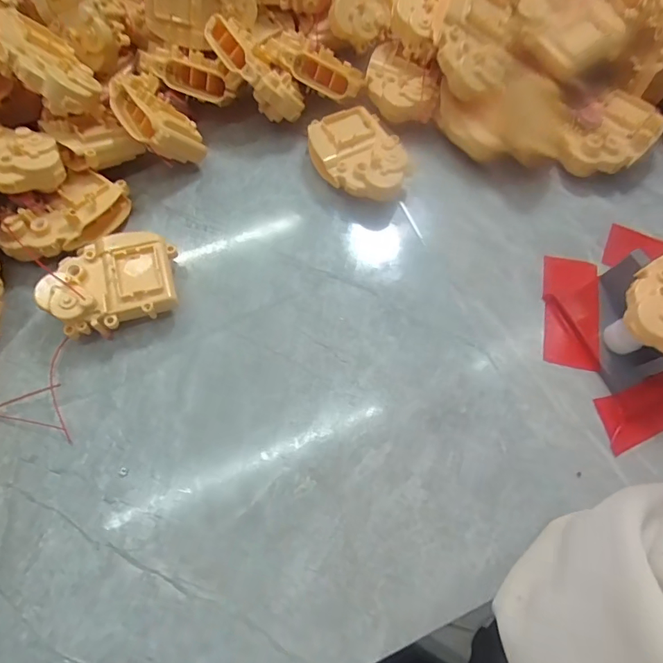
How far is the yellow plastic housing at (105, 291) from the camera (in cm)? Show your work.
Edge pixels: (38, 306), (176, 250)
Real size ~ 11.9 cm
Size in the image = sqrt((176 - 38)**2 + (306 - 250)**2) = 149 px
Focal length ~ 450 px
Distance from the camera = focal length * real size / size in the image = 450 * 11.9 / 149 = 35.9 cm
